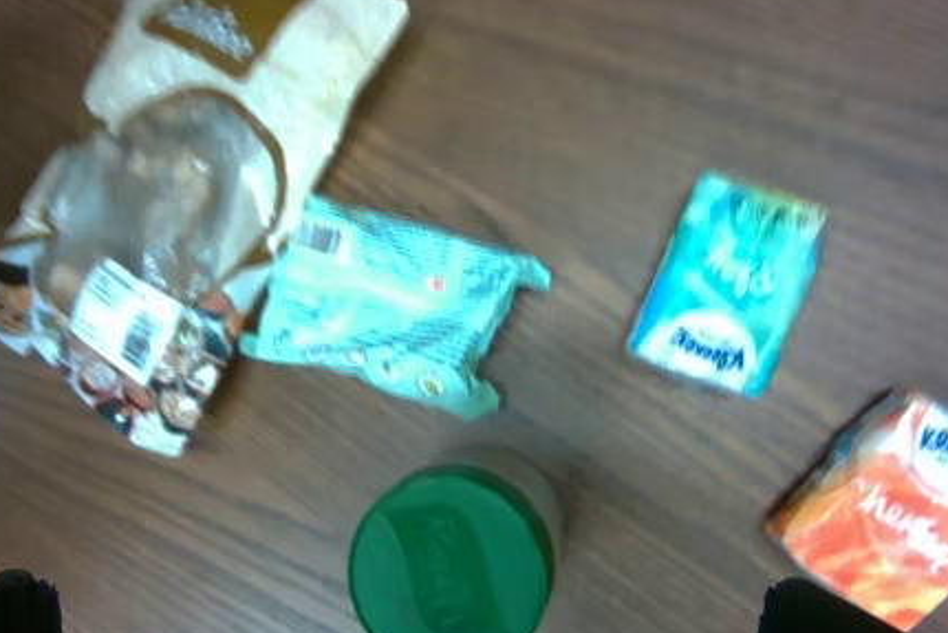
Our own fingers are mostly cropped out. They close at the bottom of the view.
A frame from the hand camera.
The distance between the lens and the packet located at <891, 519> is 10 inches.
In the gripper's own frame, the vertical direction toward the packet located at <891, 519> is down.
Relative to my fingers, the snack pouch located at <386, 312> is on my left.
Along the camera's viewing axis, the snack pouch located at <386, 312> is 12 inches out.
